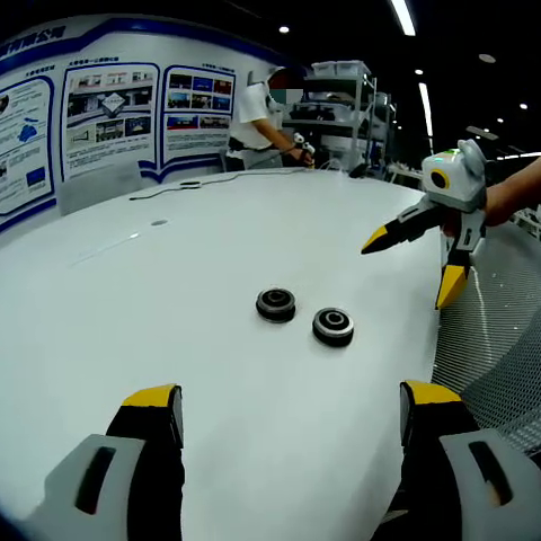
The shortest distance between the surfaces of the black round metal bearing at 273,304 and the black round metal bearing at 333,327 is 2.6 cm.
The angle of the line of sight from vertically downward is 60°.
